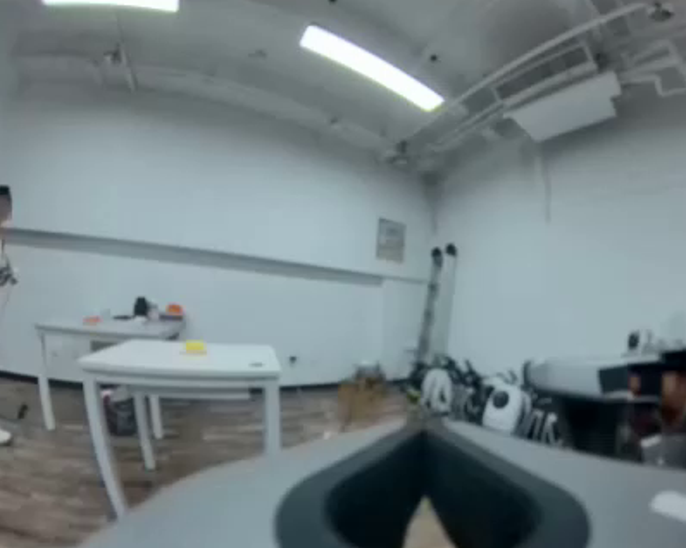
The spot at 224,343 appears at a camera distance of 2.65 m.
The estimated depth of the spot at 536,250 from the camera is 2.04 m.
In camera coordinates, the spot at 252,130 has a depth of 2.76 m.
Between the spot at 292,214 and the spot at 559,243, the one closer to the camera is the spot at 559,243.
The range from the camera to the spot at 212,331 is 2.62 m.
In camera coordinates, the spot at 400,267 has a depth of 3.35 m.
